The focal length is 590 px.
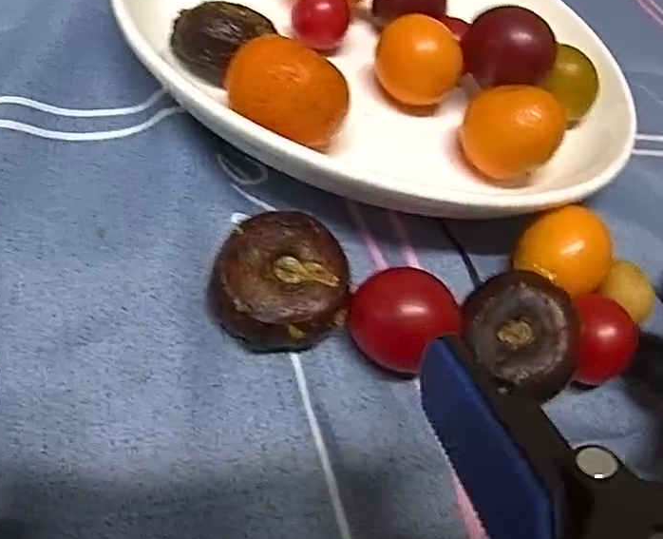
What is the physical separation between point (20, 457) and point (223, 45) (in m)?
0.161

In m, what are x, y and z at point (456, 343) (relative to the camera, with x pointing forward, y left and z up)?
(0.114, -0.025, -0.015)

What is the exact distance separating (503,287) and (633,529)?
11.1cm

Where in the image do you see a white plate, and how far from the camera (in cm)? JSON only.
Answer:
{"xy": [406, 184], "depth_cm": 17.4}

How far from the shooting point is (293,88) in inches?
7.20

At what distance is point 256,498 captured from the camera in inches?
5.66

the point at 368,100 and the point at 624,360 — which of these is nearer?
the point at 624,360

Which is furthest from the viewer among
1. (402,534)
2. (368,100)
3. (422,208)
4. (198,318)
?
(368,100)

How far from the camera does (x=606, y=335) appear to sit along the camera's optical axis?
17.3 cm

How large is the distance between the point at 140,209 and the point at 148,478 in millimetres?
90

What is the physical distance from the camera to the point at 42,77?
0.683 ft

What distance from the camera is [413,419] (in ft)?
0.553

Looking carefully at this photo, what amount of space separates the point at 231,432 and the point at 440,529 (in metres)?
0.065

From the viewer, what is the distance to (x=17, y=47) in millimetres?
220

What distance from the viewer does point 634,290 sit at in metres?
0.194

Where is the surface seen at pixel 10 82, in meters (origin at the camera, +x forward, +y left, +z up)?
(0.202, 0.129, 0.075)

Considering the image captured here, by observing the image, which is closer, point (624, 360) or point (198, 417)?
point (198, 417)

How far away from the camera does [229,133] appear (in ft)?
0.600
